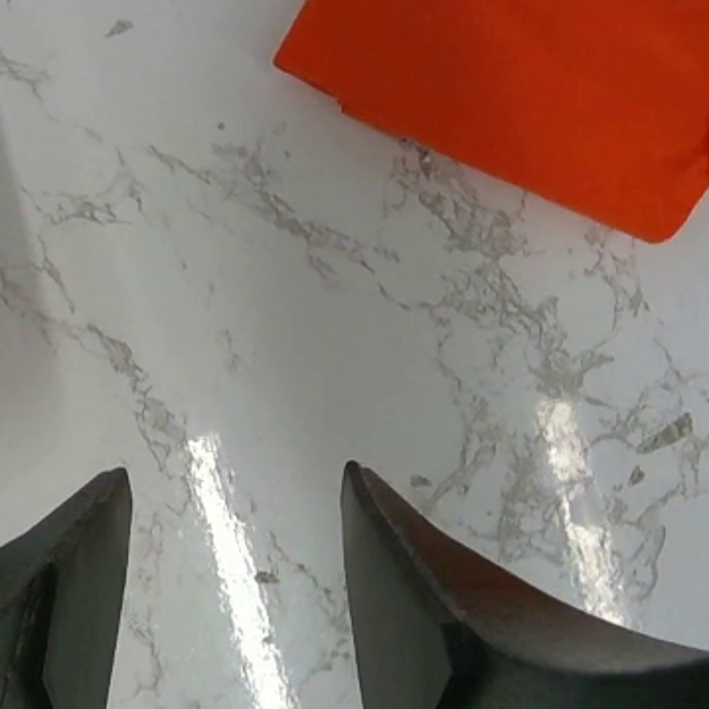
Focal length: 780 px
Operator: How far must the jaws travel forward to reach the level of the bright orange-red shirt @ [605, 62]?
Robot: About 0.198 m
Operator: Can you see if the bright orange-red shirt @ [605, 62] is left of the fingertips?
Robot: No
